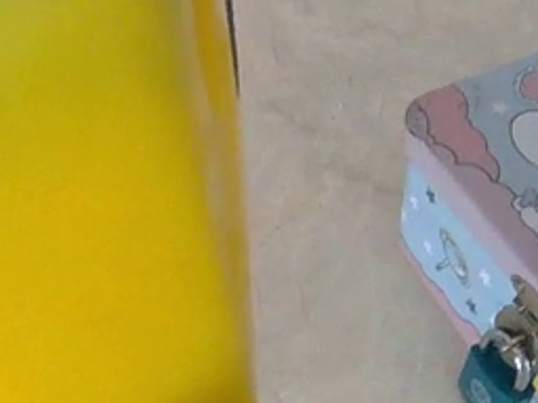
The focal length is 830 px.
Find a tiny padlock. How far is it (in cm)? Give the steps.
Location: (501, 370)
Edges: (481, 338), (536, 372)
Size in the image = √((536 − 481)² + (372 − 338)²) = 65 px
Physical size ≈ 2.1 cm
Distance = focal length × physical size ÷ size in the image = 830 × 2.1 ÷ 65 = 26.8 cm
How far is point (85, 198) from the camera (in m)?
0.039
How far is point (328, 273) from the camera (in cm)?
34.7
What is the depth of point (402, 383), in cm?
31.1
